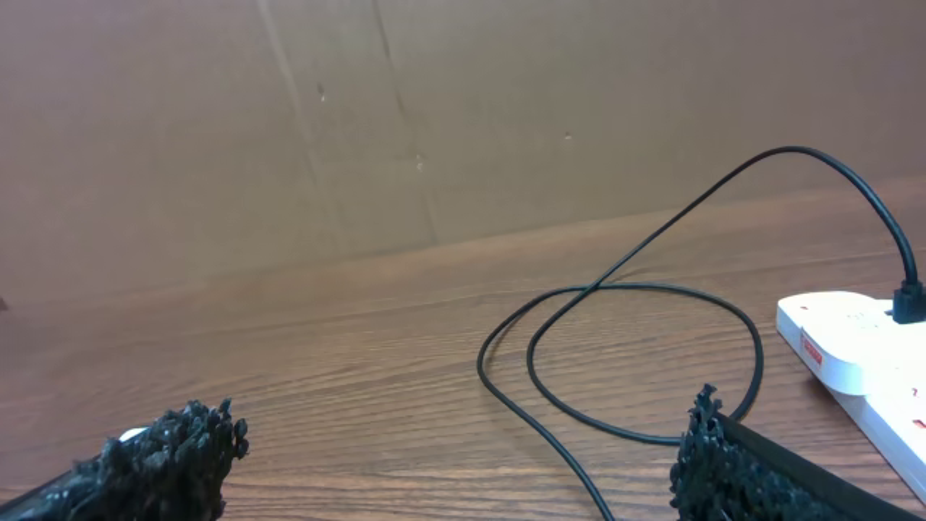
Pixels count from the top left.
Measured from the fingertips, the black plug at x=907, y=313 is 0.294m away.
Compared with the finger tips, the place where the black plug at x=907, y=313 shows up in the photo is higher.
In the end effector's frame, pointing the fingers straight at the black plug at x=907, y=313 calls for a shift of 0.245m to the right and 0.062m down.
